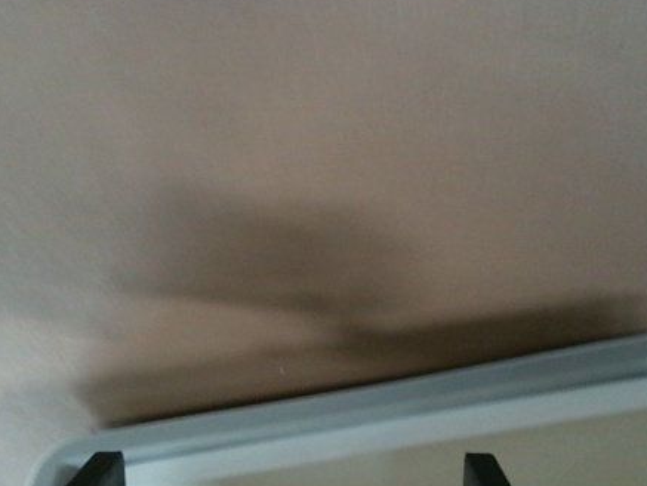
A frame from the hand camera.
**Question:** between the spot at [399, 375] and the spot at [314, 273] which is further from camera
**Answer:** The spot at [399, 375]

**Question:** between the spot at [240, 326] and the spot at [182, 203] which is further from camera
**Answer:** The spot at [240, 326]

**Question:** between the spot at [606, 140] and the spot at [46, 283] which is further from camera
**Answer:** The spot at [46, 283]

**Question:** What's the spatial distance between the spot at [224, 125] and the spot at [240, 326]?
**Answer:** 7.9 cm

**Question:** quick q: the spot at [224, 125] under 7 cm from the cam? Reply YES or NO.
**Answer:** NO

